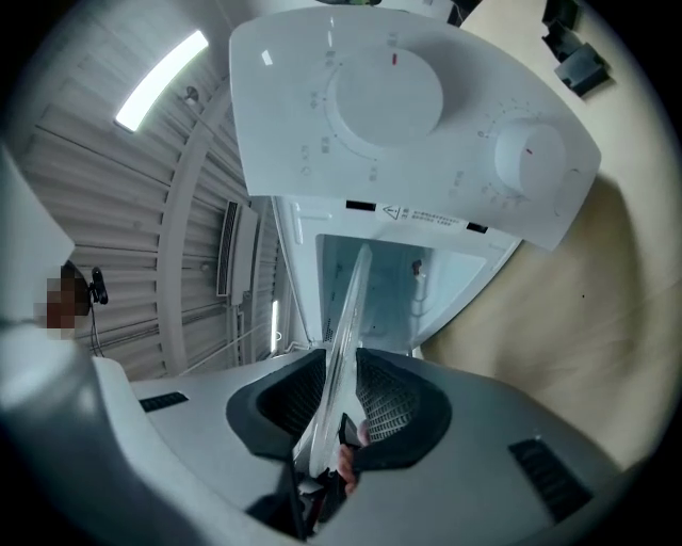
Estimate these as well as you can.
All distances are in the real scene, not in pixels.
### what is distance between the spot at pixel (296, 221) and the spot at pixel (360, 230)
~5.3 cm.

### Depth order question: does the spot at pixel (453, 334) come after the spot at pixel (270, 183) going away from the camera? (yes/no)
Yes.

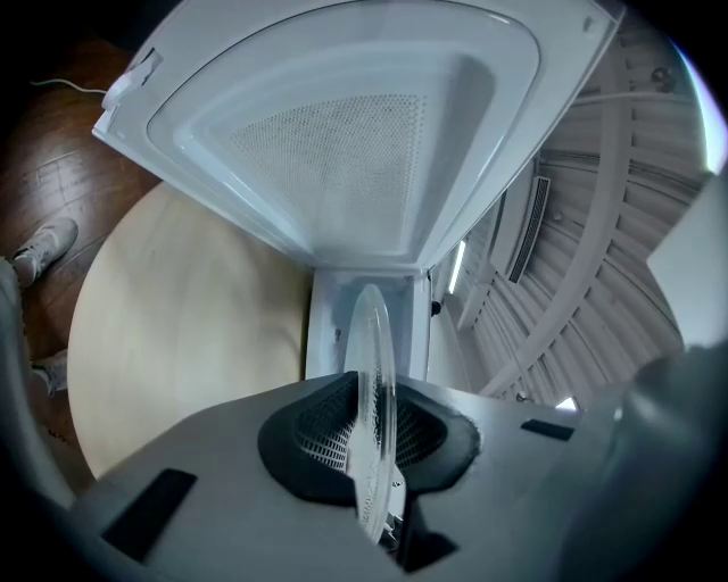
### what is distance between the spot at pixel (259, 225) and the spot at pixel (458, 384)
~355.0 cm.

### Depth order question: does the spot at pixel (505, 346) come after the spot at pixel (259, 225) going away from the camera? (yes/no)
Yes.

